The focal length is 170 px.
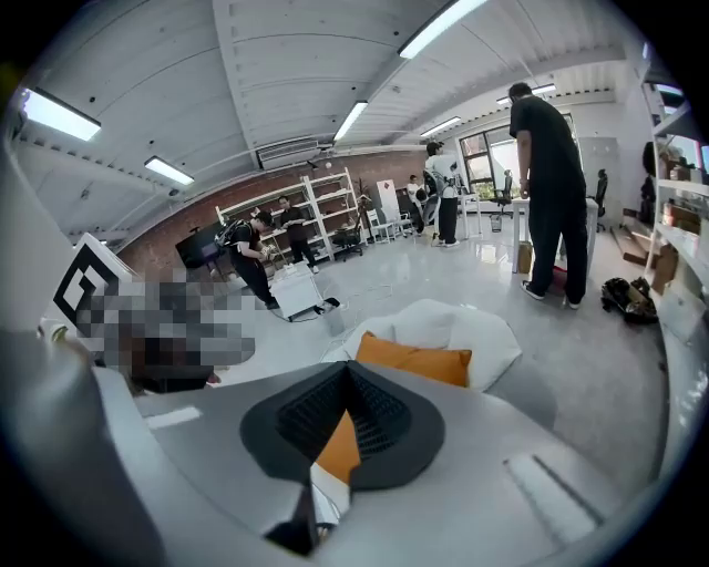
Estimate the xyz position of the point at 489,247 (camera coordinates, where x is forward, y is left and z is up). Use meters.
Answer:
(2.131, -2.100, 0.485)

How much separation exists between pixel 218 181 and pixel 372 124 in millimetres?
3807

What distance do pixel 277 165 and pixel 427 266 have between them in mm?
3852

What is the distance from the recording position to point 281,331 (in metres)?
1.69

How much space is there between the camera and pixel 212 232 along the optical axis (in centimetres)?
283.8

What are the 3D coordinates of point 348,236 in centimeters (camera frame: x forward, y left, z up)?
(339.4, 8.1, 88.3)

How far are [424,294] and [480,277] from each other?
2.201 ft

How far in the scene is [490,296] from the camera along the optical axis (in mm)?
1250

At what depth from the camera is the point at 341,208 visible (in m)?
4.07

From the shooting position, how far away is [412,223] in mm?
4195

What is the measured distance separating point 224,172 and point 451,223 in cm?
476.3

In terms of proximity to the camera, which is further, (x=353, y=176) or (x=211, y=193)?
(x=353, y=176)

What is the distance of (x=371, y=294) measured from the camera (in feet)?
6.27

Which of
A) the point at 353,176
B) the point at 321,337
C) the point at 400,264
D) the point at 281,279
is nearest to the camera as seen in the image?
the point at 321,337

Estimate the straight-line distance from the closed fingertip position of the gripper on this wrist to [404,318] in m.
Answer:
0.57

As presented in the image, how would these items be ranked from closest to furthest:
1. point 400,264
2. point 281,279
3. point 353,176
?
point 281,279
point 400,264
point 353,176

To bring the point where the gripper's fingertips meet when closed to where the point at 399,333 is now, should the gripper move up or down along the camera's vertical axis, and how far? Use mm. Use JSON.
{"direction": "down", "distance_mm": 160}

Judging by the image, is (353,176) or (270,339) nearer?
(270,339)

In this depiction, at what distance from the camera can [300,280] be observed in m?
1.79

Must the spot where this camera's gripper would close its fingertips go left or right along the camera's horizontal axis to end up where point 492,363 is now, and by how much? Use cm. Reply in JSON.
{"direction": "right", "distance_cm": 40.2}

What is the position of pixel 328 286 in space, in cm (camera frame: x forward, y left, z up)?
(247.1, 35.6, -10.7)

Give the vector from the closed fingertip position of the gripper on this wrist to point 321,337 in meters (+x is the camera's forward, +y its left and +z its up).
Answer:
(1.334, 0.266, -0.468)

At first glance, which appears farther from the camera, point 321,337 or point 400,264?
point 400,264

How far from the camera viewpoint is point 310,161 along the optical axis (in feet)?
11.84

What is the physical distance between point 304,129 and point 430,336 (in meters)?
3.87

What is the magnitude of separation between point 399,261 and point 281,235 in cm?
260.3

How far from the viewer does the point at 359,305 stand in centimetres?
177.5
